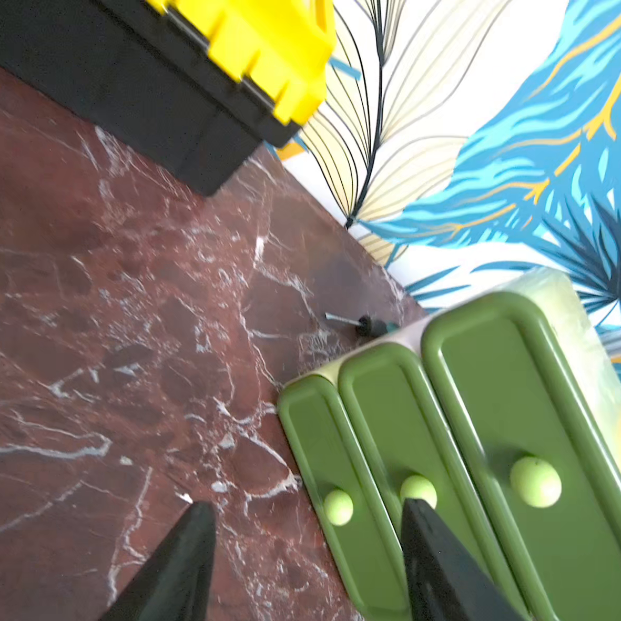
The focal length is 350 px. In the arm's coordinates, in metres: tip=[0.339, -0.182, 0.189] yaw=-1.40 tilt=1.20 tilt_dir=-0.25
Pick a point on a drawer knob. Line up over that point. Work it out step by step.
Drawer knob: at (337, 505)
Spot straight below the gripper: (80, 532)
Error right in the picture ~ 0.170 m
Error up in the picture ~ 0.019 m
Picture right, in the arm's axes = (cos(yaw), sin(yaw)) = (cos(-1.40), sin(-1.40)) = (0.170, -0.985)
Picture up, in the arm's axes = (-sin(yaw), cos(yaw)) = (0.985, 0.170)
Move = error right * picture right + error up * picture up = 0.170 * (0.170, -0.985) + 0.019 * (0.985, 0.170) = (0.048, -0.164) m
New position = tip + move = (0.339, -0.182) + (0.048, -0.164) = (0.387, -0.346) m
Distance to move = sqrt(0.048**2 + (-0.164)**2) = 0.171 m
Already lined up (within 0.02 m)? 0.171 >= 0.02, so no
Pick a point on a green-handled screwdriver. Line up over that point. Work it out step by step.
Green-handled screwdriver: at (369, 327)
Spot straight below the gripper: (80, 532)
Error right in the picture ~ 0.270 m
Error up in the picture ~ 0.221 m
Picture right, in the arm's axes = (cos(yaw), sin(yaw)) = (cos(-1.40), sin(-1.40)) = (0.170, -0.985)
Picture up, in the arm's axes = (-sin(yaw), cos(yaw)) = (0.985, 0.170)
Move = error right * picture right + error up * picture up = 0.270 * (0.170, -0.985) + 0.221 * (0.985, 0.170) = (0.264, -0.228) m
New position = tip + move = (0.339, -0.182) + (0.264, -0.228) = (0.603, -0.410) m
Distance to move = sqrt(0.264**2 + (-0.228)**2) = 0.349 m
Already lined up (within 0.02 m)? 0.349 >= 0.02, so no
